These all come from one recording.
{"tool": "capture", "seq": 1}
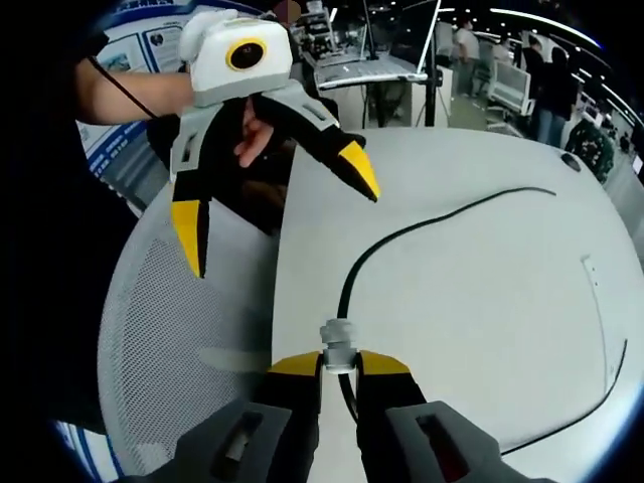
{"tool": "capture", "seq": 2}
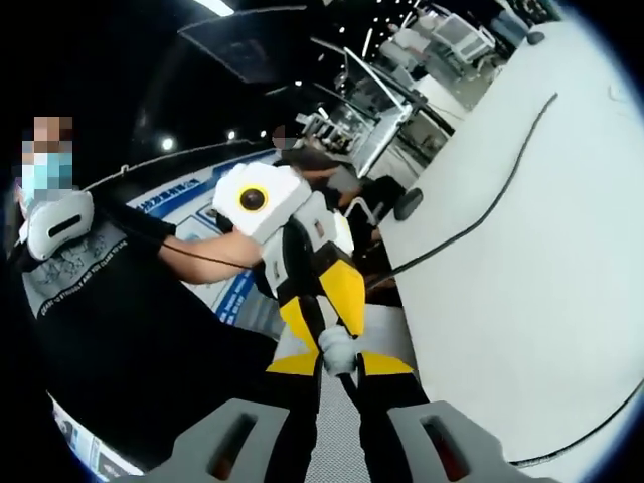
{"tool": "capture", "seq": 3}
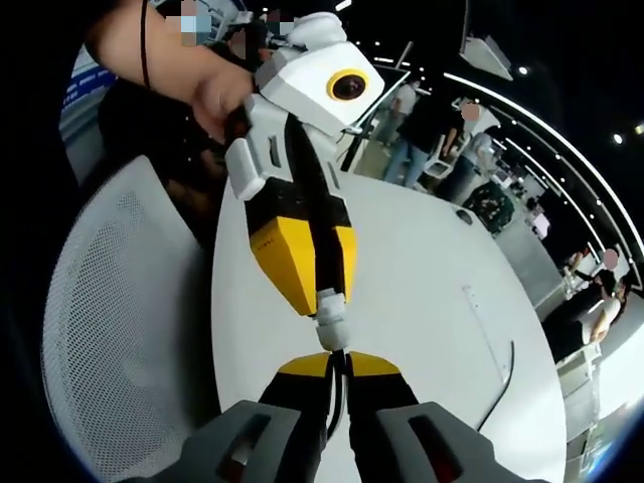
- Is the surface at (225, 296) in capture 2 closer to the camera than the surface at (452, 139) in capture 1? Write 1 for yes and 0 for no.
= 0
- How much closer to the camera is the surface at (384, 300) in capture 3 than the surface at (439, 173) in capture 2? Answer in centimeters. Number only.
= 8.5
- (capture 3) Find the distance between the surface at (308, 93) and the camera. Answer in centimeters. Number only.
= 10.5
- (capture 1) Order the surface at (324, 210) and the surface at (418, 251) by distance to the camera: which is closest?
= surface at (418, 251)
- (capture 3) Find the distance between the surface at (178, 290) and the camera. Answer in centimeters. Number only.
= 25.4
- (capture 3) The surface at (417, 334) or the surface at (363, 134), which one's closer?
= surface at (417, 334)
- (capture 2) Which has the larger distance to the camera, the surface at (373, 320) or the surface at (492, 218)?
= surface at (373, 320)
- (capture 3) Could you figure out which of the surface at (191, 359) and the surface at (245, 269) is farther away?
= surface at (245, 269)
